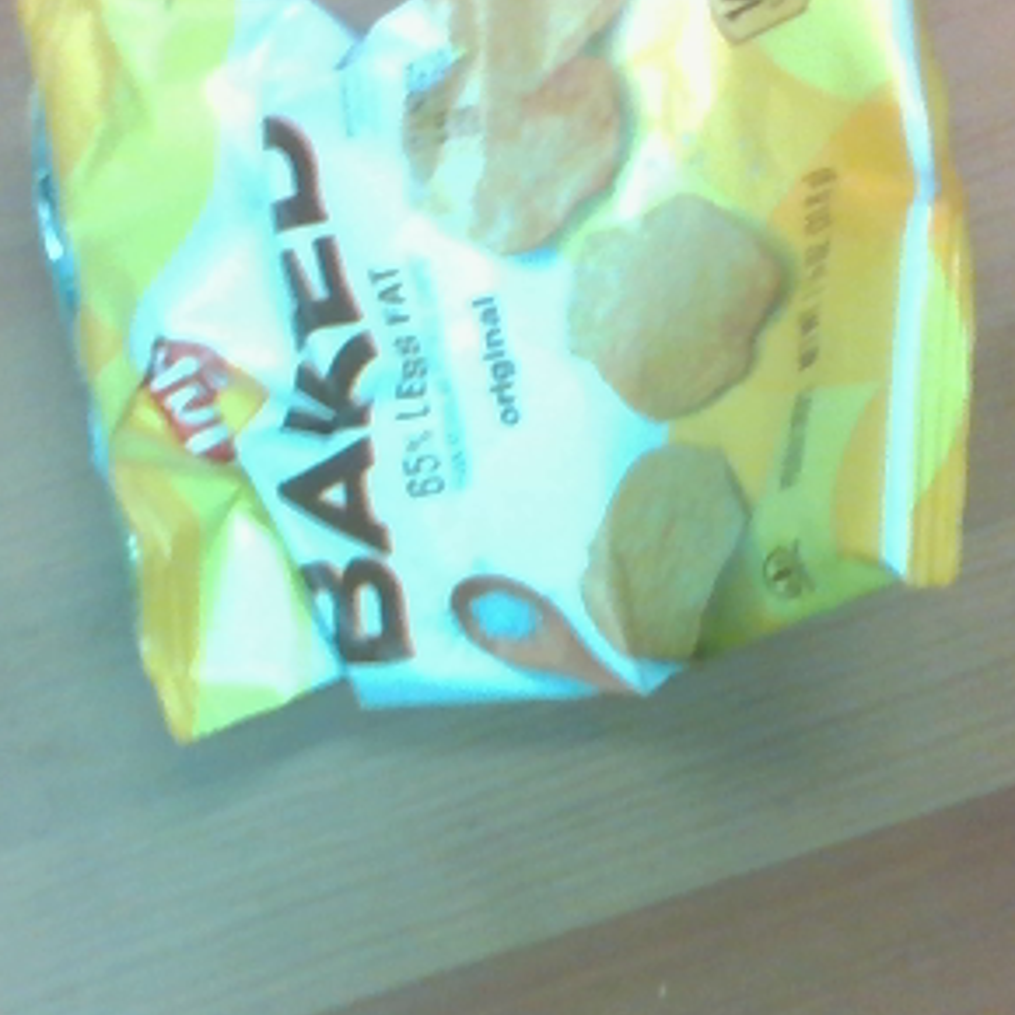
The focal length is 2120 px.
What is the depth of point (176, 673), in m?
0.353
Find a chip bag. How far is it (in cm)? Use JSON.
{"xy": [526, 320], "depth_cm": 37.0}
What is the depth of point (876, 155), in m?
0.334
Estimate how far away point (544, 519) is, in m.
0.367
